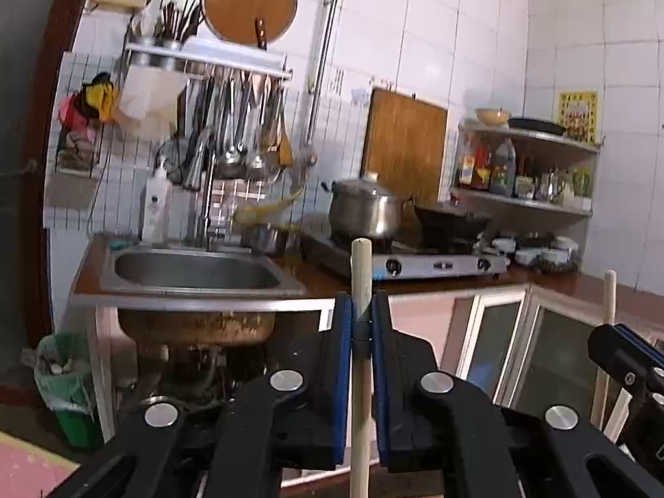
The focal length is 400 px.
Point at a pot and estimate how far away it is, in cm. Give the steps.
Position in the image: (365, 210)
Edges: (328, 216), (401, 201)
Span in the image = √((401 − 328)² + (216 − 201)²) = 75 px
Physical span ≈ 23.9 cm
Depth = focal length × physical span / span in the image = 400 × 23.9 / 75 = 127.5 cm
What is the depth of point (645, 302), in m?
1.31
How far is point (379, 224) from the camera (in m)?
1.27
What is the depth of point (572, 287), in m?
1.47
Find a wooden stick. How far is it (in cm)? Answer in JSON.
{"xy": [361, 247], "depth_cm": 13.3}
